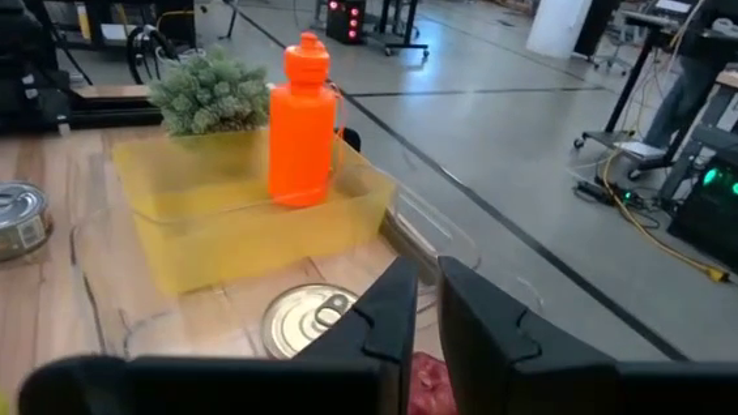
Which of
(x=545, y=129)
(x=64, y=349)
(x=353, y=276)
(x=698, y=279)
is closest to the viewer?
(x=64, y=349)

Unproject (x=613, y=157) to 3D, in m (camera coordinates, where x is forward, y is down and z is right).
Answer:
(2.954, -0.360, 1.752)

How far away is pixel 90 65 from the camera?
3019mm

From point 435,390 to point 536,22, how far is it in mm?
6834

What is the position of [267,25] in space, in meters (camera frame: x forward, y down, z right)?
(5.049, -2.169, -1.208)

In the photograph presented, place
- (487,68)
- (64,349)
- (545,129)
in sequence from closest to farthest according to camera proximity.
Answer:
(64,349), (545,129), (487,68)

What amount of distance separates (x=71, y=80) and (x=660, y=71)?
133.24 inches

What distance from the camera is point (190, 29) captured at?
3.475m

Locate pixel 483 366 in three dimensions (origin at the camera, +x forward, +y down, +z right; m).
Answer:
(0.069, 0.026, 0.019)

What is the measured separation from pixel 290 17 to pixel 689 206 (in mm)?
4821

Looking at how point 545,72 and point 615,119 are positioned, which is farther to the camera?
point 545,72

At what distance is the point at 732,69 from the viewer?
238.0 centimetres

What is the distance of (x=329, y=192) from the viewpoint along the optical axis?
53.6cm

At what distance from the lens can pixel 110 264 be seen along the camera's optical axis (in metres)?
0.405

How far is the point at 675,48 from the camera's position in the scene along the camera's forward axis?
2.427 metres

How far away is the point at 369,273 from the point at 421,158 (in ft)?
7.615

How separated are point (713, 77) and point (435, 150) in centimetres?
173.0

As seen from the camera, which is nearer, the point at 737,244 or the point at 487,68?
the point at 737,244

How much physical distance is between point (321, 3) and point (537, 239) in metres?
4.753

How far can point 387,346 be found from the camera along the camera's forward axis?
62mm

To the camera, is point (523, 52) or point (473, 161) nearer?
point (473, 161)

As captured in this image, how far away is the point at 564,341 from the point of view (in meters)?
0.062

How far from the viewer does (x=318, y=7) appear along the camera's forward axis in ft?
17.978
